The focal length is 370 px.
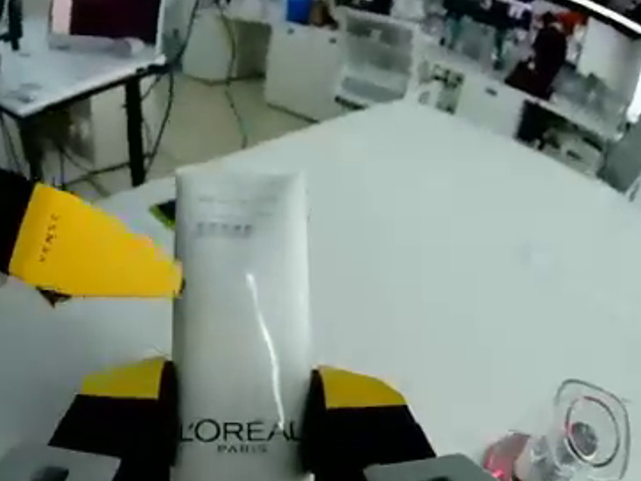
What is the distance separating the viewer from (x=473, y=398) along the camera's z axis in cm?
28.5

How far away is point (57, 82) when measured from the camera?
1.226 feet

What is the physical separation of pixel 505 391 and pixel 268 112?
2936 mm

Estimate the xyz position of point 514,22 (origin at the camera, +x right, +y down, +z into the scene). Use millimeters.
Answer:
(2710, -2678, 3843)

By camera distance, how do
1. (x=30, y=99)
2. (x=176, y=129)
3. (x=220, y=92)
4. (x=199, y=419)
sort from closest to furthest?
1. (x=199, y=419)
2. (x=30, y=99)
3. (x=176, y=129)
4. (x=220, y=92)

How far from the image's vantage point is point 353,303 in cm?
35.5

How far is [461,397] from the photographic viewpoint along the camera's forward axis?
0.285 metres

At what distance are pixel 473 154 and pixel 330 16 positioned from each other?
7.750 feet

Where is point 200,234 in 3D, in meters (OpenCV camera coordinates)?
(-0.039, -0.002, 0.118)

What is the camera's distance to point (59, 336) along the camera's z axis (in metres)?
0.246

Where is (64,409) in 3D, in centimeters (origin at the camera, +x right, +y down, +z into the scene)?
(-17.1, 12.9, 20.2)

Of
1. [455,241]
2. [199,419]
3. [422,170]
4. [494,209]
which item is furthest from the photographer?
[422,170]

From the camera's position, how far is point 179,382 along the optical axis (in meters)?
0.099

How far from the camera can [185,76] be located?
3.382 meters

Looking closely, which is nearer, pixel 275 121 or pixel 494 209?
pixel 494 209

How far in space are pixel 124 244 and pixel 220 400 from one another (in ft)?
0.169

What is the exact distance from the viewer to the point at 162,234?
0.376 meters

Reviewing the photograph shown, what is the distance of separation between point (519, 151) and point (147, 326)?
962 mm

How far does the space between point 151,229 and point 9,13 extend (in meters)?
1.114

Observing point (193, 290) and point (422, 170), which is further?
point (422, 170)

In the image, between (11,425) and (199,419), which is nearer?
(199,419)

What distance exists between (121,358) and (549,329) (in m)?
0.429

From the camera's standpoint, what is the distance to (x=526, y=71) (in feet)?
6.558
